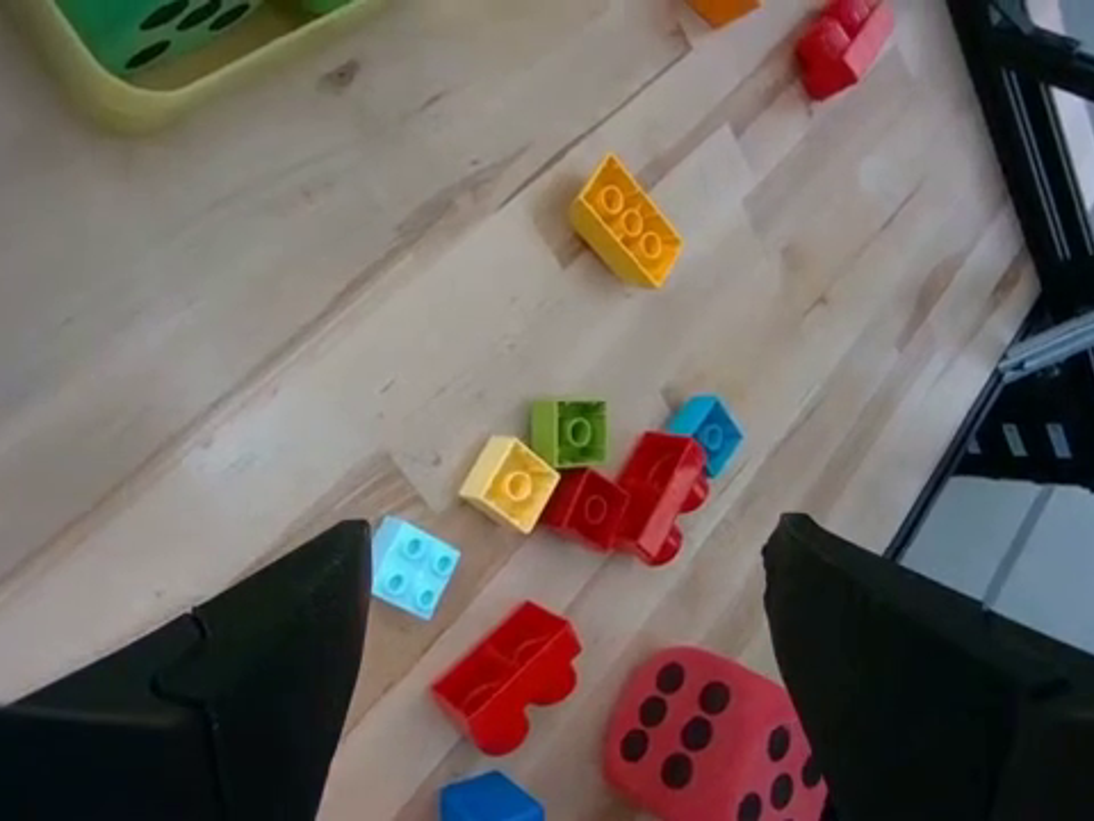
Measure how far the yellow block located at <509, 482> and the light-blue block located at <413, 559> are from each other. A rough figure will do. 56 mm
Quick one: is the yellow block located at <509, 482> under 20 mm wide? True or false? false
